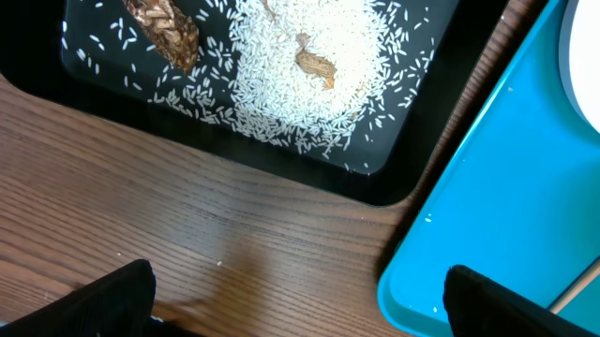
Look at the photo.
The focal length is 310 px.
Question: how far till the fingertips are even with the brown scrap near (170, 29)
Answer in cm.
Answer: Roughly 13.0 centimetres ahead of the tips.

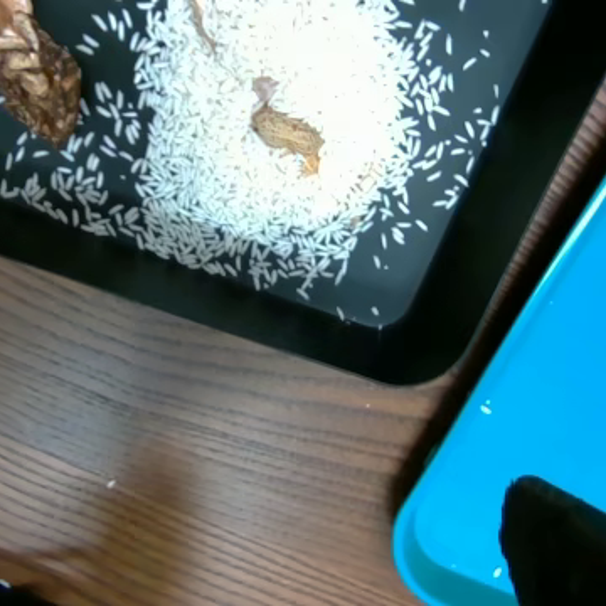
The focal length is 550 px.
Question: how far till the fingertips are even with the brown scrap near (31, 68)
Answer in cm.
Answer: Roughly 13.4 centimetres ahead of the tips.

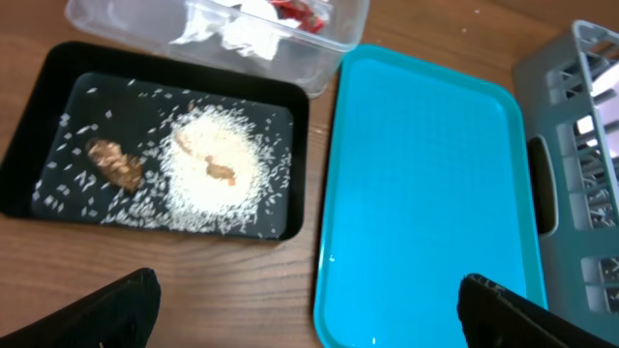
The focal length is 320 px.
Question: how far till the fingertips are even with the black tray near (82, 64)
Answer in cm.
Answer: Roughly 28.1 centimetres ahead of the tips.

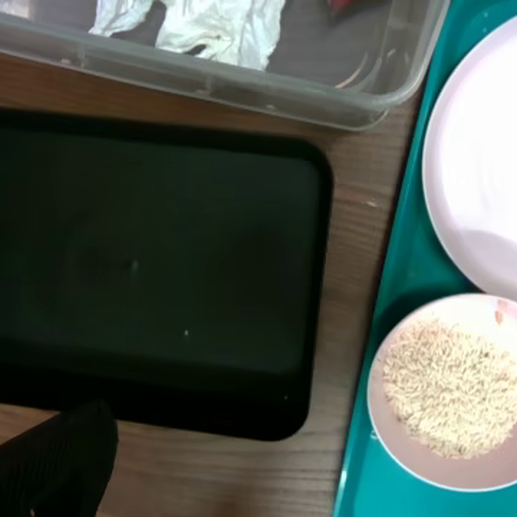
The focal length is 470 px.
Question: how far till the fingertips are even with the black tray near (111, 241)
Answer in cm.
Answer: Roughly 22.0 centimetres ahead of the tips.

